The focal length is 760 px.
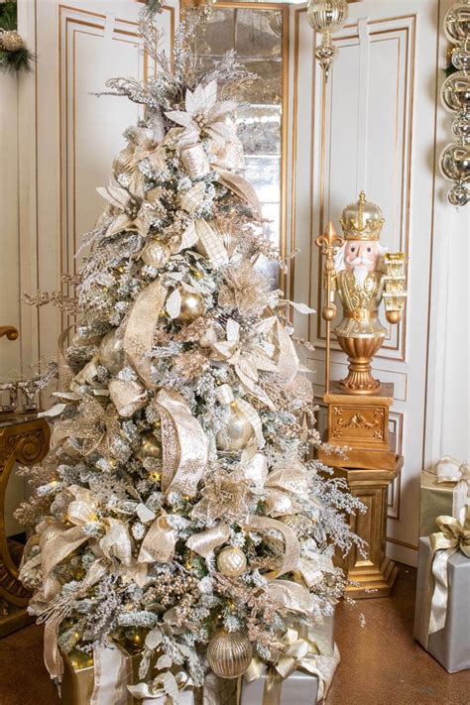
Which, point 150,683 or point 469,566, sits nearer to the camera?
point 150,683

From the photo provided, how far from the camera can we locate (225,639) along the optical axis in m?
2.02

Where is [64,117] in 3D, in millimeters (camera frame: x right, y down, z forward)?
(-718, -993, 3217)

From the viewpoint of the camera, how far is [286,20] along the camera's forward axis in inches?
135

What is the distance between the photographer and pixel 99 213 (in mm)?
3365

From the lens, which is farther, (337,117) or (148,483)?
(337,117)

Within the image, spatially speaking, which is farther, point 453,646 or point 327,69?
point 327,69

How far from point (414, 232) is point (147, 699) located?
6.95 ft

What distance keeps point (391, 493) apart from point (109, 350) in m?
1.77

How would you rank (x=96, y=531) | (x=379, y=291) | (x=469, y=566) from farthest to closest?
(x=379, y=291), (x=469, y=566), (x=96, y=531)

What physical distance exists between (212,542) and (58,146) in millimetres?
1954

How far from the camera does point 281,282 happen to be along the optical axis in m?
3.61

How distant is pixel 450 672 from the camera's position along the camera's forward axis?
2.57 metres

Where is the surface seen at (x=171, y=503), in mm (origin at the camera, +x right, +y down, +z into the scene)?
(-171, 402, 2033)

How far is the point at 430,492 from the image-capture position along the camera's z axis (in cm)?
277

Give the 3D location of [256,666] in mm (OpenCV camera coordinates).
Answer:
(59, 872, 2113)

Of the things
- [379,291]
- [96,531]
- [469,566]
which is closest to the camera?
[96,531]

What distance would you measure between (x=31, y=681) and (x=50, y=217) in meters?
1.84

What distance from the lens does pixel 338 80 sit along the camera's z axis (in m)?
3.36

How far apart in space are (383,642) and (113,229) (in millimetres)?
1777

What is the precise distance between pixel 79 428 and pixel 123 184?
70cm

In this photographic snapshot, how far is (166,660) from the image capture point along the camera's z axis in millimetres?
2010

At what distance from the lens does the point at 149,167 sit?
2084 mm
